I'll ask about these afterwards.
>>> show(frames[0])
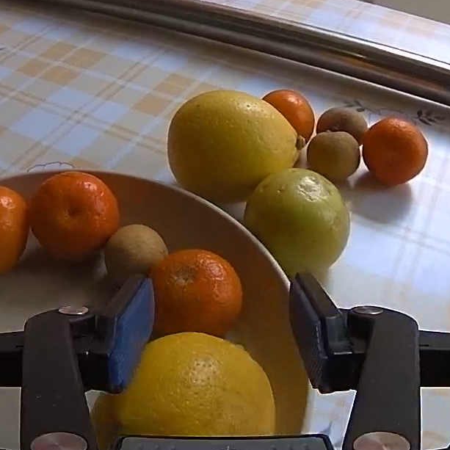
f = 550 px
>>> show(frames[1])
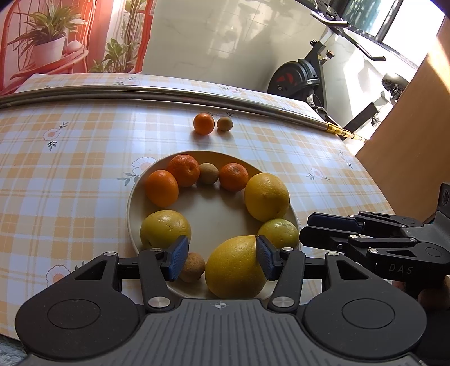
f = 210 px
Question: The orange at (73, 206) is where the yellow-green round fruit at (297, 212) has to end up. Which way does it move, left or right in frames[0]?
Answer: left

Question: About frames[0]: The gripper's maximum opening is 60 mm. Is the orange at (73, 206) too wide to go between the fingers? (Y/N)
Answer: N

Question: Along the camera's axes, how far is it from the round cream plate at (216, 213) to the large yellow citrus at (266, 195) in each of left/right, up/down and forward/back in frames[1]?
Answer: 55 mm to the right, 23 mm up and 19 mm back

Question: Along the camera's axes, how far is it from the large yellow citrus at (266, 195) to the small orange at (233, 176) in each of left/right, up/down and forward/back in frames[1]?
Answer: 35 mm to the left, 23 mm up and 31 mm forward

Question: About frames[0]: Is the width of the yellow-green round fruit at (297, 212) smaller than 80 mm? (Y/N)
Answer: Y

